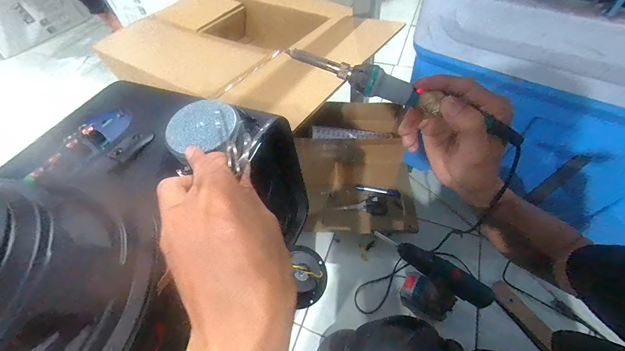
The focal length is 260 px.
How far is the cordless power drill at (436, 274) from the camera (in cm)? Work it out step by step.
Edges: (373, 233), (493, 302)
Real span across the view ≈ 33.3 cm
Span in pixels = √((493 − 373)² + (302 − 233)²) = 138 px
Distance from the camera = focal length × real span ÷ span in pixels = 260 × 33.3 ÷ 138 = 62.7 cm
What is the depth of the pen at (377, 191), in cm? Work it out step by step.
Edges: (355, 186), (400, 194)
Real span across the view ≈ 13.8 cm
Span in pixels = √((400 − 355)² + (194 − 186)²) = 46 px
Distance from the camera = focal length × real span ÷ span in pixels = 260 × 13.8 ÷ 46 = 78.0 cm
